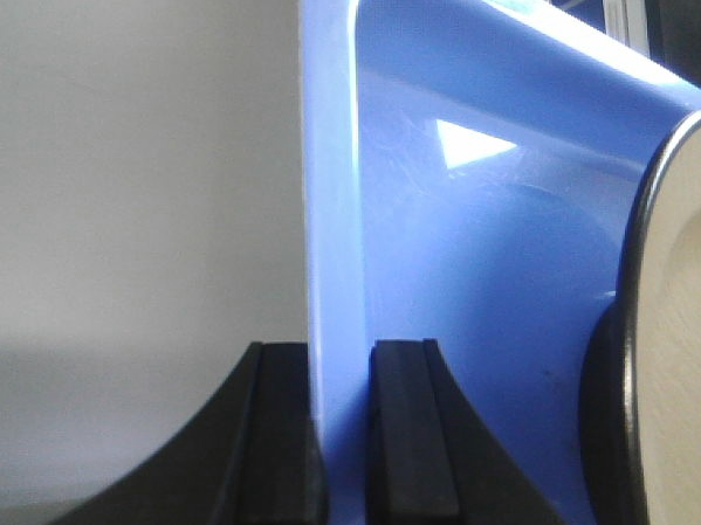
- What's the camera depth reading for pixel x=384, y=381?
- roughly 94mm
- Depth ordering question: pixel x=589, y=123 in front of pixel x=382, y=332 relative to the camera? Write 1 for yes and 0 for no.
- 0
- what's the real distance pixel x=384, y=381 to pixel x=589, y=123
- roughly 148mm
- Looking at this photo, what's the depth of pixel x=659, y=88?
- roughly 203mm
